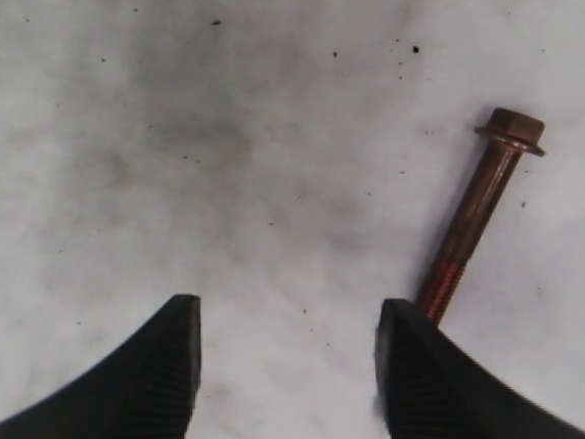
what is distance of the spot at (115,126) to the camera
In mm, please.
165 millimetres
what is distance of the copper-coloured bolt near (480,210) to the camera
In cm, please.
15.4 centimetres
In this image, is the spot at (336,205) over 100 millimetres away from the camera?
yes
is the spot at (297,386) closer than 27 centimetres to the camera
yes
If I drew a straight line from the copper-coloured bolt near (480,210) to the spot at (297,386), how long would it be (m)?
0.084 metres
